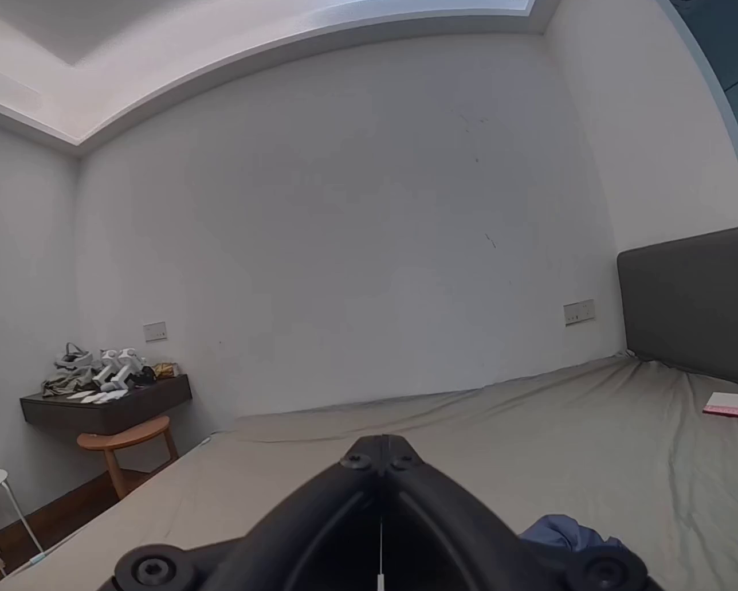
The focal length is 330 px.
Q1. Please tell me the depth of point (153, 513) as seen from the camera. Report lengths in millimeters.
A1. ~632mm

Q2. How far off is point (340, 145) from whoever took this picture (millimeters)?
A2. ~1452mm

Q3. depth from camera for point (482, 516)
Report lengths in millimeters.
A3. ~61mm

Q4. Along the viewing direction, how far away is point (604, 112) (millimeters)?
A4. ~1122mm

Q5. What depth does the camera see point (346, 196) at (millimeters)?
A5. ~1448mm

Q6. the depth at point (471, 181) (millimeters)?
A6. ~1391mm

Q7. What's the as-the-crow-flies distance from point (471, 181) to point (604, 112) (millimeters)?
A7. ~785mm

